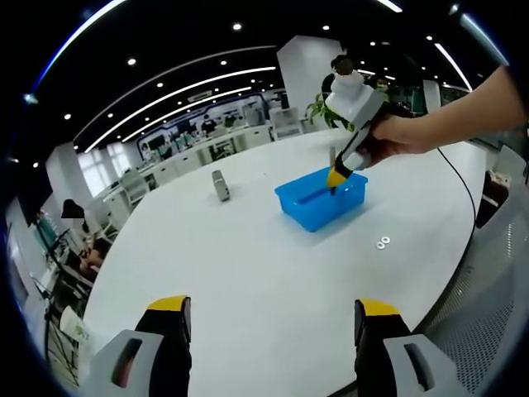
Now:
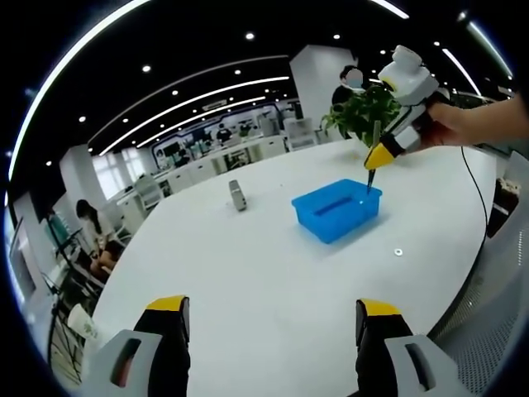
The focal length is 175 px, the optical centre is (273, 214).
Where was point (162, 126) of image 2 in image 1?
[147, 119]
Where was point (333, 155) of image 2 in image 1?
[318, 143]
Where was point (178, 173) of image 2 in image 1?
[164, 166]
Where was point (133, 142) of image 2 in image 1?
[118, 137]
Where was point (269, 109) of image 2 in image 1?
[254, 99]
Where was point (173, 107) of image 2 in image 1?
[158, 100]
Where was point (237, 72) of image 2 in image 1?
[223, 63]
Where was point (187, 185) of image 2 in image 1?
[172, 178]
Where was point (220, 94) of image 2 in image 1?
[205, 85]
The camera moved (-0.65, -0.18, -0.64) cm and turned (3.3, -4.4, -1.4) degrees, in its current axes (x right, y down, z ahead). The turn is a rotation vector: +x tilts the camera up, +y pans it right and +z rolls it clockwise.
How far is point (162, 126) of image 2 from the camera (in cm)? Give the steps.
Match in image 1: (147, 119)
Lens distortion: too large to triangulate
Depth ≈ 408.0 cm
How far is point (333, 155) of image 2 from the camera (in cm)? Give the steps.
Match in image 1: (318, 143)
Lens distortion: too large to triangulate
Depth ≈ 84.6 cm
